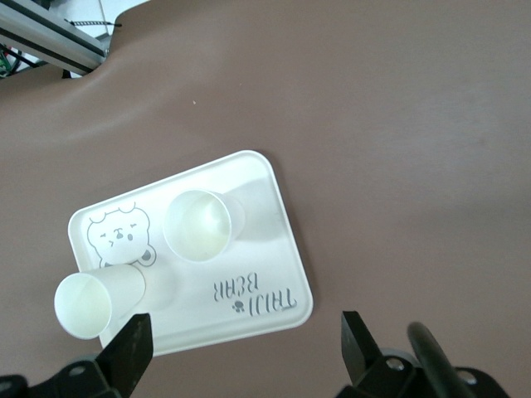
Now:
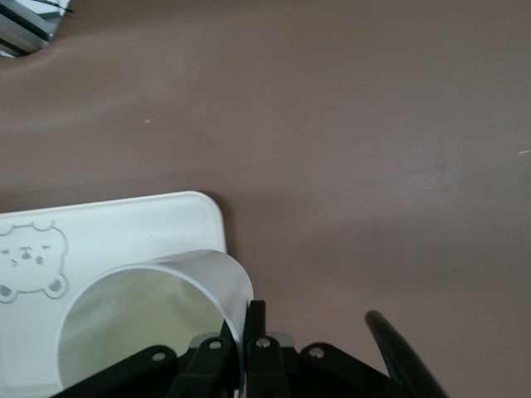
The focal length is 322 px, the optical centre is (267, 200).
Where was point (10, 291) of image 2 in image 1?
[112, 266]
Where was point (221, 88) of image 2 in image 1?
[251, 58]
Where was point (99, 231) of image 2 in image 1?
[173, 202]
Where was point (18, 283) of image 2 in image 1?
[117, 258]
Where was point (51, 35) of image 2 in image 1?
[107, 51]
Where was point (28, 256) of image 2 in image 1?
[121, 235]
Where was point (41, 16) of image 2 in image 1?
[96, 38]
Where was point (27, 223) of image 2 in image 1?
[115, 208]
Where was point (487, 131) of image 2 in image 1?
[503, 34]
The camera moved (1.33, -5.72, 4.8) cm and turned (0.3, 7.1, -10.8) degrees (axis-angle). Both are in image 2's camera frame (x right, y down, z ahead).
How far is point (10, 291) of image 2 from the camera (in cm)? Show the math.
In image 1: (112, 266)
Lens distortion: small
With the camera's turn undone = (112, 266) rotated by (-0.3, -7.1, 10.8) degrees = (49, 236)
Parallax in y = 236 − 291 = -55 px
Pixels from centre = 236 − 200 = 36 px
Depth = (focal length × move down − pixels from centre × move ahead) ÷ parallax = (322 × (-5.72) − 36 × 4.8) ÷ (-55) = (-1841.84 − 172.8) ÷ (-55) = -2014.64 ÷ (-55) = 36.6 cm
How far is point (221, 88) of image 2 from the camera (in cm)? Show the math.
In image 1: (251, 58)
Lens distortion: small
With the camera's turn undone = (251, 58) rotated by (-0.3, -7.1, 10.8) degrees = (238, 55)
Parallax in y = 55 − 88 = -33 px
Pixels from centre = 55 − 200 = -145 px
Depth = (focal length × move down − pixels from centre × move ahead) ÷ parallax = (322 × (-5.72) − (-145) × 4.8) ÷ (-33) = (-1841.84 − (-696)) ÷ (-33) = -1145.84 ÷ (-33) = 34.7 cm
